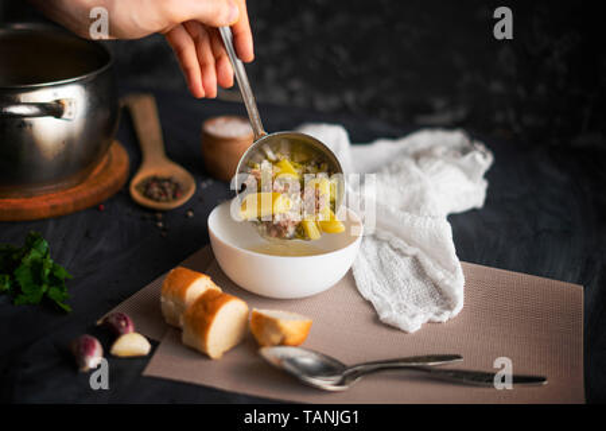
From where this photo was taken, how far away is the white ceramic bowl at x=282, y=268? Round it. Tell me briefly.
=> That's 71 centimetres.
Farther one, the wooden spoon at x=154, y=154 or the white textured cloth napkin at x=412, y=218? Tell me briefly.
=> The wooden spoon is the more distant one.
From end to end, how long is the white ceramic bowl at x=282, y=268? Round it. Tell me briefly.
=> I'd put the white ceramic bowl at x=282, y=268 at 12 centimetres.
